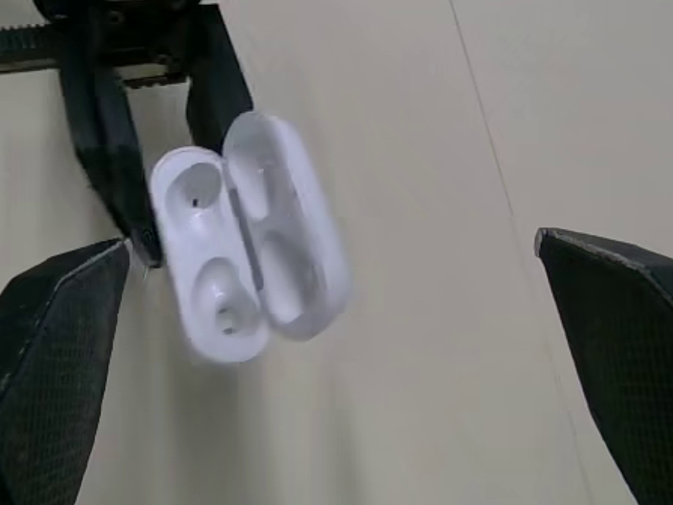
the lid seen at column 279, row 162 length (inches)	2.1
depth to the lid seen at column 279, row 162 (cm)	13.6
